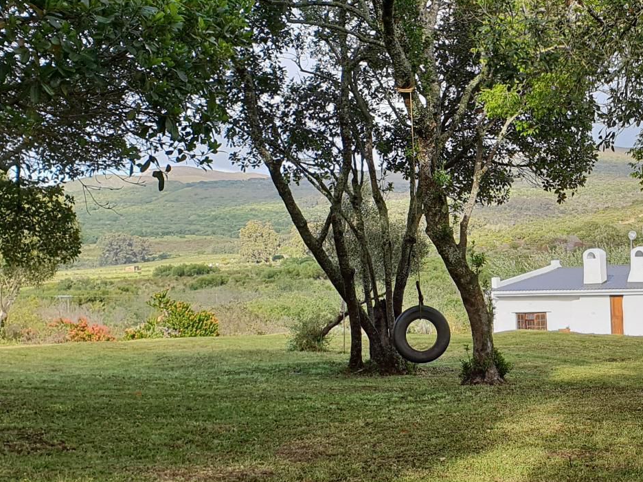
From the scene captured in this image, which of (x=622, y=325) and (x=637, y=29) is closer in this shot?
(x=637, y=29)

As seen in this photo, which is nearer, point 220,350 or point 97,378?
point 97,378

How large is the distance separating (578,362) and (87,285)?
36.7 metres

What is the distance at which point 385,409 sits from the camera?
388 inches

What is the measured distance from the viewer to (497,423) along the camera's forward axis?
8425 millimetres

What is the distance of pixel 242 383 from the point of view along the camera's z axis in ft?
42.9

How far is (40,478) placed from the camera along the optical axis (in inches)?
240

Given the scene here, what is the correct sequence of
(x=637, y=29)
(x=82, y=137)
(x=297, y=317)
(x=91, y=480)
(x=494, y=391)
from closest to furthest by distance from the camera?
1. (x=91, y=480)
2. (x=637, y=29)
3. (x=82, y=137)
4. (x=494, y=391)
5. (x=297, y=317)

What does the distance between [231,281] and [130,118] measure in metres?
41.6

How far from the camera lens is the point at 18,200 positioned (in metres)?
10.8

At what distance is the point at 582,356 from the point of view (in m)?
18.8

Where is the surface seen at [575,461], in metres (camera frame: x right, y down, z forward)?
(1.98, 1.72, 6.28)

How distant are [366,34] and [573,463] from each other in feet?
29.7

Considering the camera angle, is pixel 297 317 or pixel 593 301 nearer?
pixel 297 317

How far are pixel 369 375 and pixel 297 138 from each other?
4.35m

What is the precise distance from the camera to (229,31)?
310 inches

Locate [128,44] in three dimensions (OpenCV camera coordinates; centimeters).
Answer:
(-128, -131, 568)

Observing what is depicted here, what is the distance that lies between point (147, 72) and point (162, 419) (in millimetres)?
4305

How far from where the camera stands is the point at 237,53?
10.3 metres

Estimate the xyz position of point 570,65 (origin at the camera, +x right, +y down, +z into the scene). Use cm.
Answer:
(276, -195, 905)

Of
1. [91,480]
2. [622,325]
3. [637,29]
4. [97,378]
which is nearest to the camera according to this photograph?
[91,480]

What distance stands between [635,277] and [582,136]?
2086 centimetres

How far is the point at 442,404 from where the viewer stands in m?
10.2
